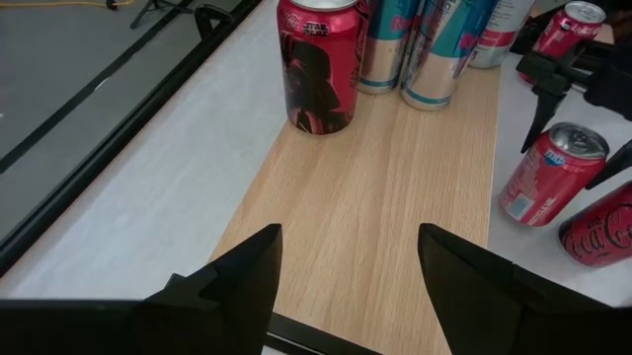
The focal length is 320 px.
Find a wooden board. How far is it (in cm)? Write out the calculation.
Location: (352, 185)
Edge pixels: (270, 152), (486, 226)
Apparent span = √((486 - 270)² + (226 - 152)²) = 228 px
Actual span ≈ 18.9 cm
Depth = focal length × actual span / apparent span = 320 × 18.9 / 228 = 26.5 cm
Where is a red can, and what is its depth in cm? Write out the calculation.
Location: (574, 26)
Edge pixels: (552, 18), (581, 39)
Apparent span = √((581 - 552)² + (39 - 18)²) = 36 px
Actual span ≈ 5.3 cm
Depth = focal length × actual span / apparent span = 320 × 5.3 / 36 = 47.1 cm
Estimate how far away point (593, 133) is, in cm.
32.4
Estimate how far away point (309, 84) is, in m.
0.243
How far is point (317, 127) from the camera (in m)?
0.282
